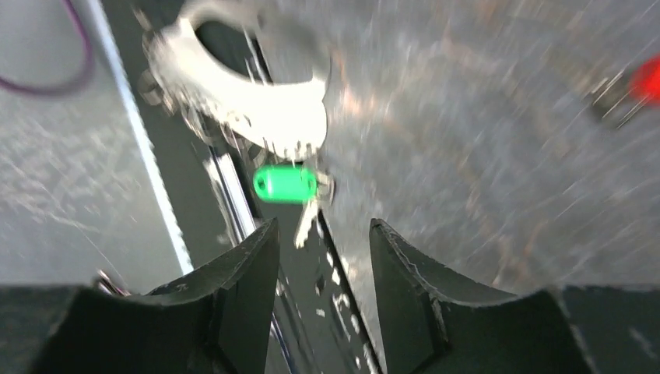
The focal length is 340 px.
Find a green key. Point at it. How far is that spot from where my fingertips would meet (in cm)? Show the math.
Where the fingertips would meet: at (324, 226), depth ~ 15.0 cm
Green key: at (285, 182), depth ~ 22.9 cm
Forward = object depth - fingertip depth = 22.9 - 15.0 = 7.9 cm
Right of the fingertips ~ -2.8 cm
Down from the fingertips ~ -2.0 cm
Distance = sqrt(forward**2 + right**2 + down**2) = sqrt(7.9**2 + (-2.8)**2 + (-2.0)**2) = 8.6 cm
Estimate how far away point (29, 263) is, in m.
0.337
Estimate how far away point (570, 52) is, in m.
0.172
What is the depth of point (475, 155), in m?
0.191
